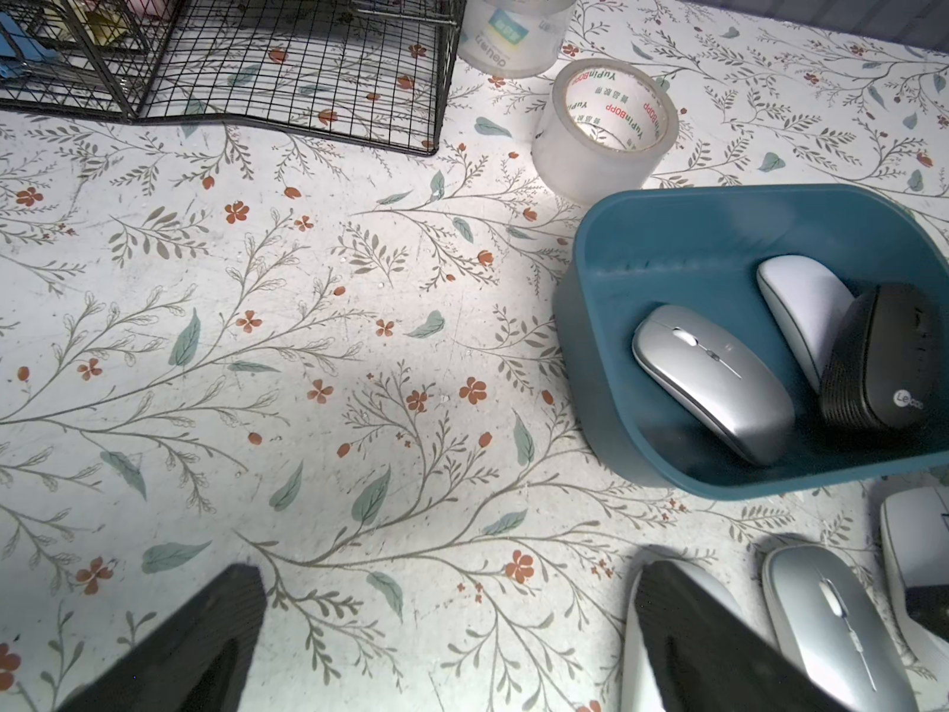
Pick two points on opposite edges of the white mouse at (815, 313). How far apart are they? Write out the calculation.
Physical size ≈ 5.5 cm
Edges: (782, 331), (851, 295)
Size in the image = sqrt((851 - 782)^2 + (331 - 295)^2) = 78 px
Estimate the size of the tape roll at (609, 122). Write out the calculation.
Physical size ≈ 10.5 cm
Edges: (574, 201), (634, 68)
Size in the image = sqrt((634 - 574)^2 + (201 - 68)^2) = 146 px
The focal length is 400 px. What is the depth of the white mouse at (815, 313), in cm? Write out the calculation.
Depth = focal length * physical size / size in the image = 400 * 5.5 / 78 = 28.2 cm
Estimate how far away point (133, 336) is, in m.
0.23
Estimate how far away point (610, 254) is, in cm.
27.5
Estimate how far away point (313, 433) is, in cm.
22.9
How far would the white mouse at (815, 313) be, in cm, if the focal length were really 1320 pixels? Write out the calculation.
Depth = focal length * physical size / size in the image = 1320 * 5.5 / 78 = 93.1 cm
